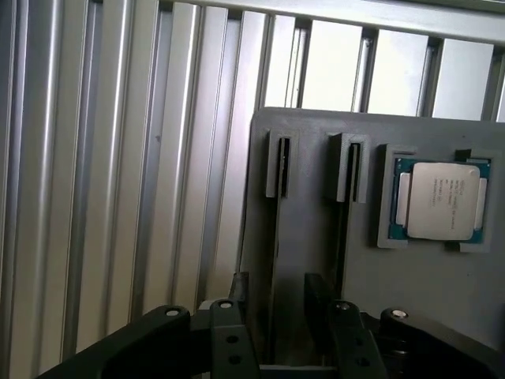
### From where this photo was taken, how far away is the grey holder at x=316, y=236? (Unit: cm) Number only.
18.0

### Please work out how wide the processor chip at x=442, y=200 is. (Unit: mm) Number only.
37

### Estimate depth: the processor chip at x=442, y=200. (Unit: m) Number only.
0.166

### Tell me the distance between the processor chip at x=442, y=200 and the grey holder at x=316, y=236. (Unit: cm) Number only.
7.0

